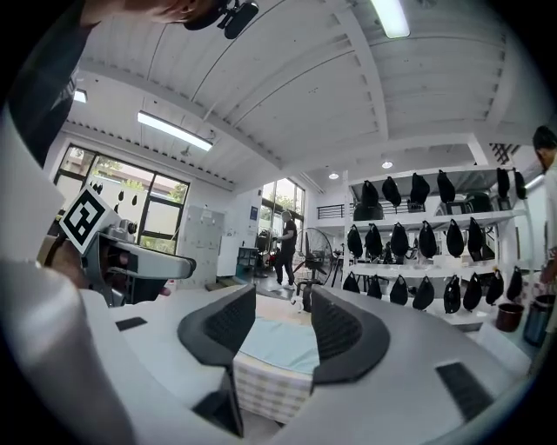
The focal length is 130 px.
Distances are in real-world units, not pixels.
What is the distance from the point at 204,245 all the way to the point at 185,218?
761 mm

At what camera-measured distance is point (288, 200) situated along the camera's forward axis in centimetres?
630.5

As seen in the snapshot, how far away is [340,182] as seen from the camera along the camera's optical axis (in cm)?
667.8

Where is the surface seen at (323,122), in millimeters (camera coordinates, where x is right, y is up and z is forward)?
(609, 1412, 1568)

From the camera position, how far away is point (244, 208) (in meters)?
4.217

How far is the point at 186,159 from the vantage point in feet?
8.634

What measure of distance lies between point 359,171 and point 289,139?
4999mm

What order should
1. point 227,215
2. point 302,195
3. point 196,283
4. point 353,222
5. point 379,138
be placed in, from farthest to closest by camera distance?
point 302,195 > point 227,215 > point 196,283 > point 379,138 > point 353,222

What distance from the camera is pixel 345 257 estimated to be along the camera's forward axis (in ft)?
3.659

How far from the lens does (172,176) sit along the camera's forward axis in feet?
9.307

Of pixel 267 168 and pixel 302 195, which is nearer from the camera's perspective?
pixel 267 168

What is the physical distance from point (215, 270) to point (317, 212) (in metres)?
6.196

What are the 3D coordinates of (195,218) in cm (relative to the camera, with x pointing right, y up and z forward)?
(-194.9, 5.0, 269.6)

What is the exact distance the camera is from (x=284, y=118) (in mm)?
1598

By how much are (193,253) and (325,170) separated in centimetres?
620.9

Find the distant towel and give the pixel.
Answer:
[278,344]

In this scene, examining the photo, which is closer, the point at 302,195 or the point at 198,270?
the point at 198,270

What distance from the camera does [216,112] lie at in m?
1.470
